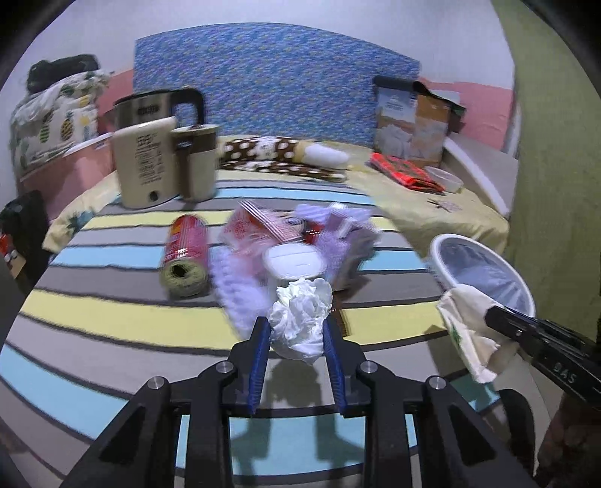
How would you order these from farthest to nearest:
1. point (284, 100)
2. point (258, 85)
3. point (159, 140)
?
1. point (284, 100)
2. point (258, 85)
3. point (159, 140)

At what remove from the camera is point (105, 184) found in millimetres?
612

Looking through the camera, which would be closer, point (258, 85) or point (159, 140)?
point (159, 140)

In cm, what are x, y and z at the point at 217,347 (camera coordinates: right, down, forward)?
(-6.7, 7.0, 17.7)

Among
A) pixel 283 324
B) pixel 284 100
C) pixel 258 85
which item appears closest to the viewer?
pixel 283 324

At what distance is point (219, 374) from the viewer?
7.2 centimetres

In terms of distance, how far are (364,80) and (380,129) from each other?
1.212 feet

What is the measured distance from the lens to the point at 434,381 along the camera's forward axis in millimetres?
64

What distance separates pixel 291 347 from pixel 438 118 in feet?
4.86

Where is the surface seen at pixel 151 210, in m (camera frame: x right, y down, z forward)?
(-0.264, -0.096, 0.350)

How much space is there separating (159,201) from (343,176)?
620 mm

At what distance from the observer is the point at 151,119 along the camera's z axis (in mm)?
282

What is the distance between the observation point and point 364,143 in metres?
1.43

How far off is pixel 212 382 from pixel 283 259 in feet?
0.41

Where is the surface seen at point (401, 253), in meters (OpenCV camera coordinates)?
(0.155, -0.015, 0.324)

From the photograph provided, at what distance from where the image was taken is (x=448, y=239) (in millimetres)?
382

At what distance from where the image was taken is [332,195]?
0.47 m

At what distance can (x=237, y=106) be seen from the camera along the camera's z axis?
3.769ft

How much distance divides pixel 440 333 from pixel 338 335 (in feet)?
0.58

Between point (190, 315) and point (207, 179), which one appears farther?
point (207, 179)

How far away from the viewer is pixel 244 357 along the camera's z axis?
8.5 cm

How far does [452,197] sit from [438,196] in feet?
0.43

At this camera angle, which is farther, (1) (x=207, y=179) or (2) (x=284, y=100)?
(2) (x=284, y=100)
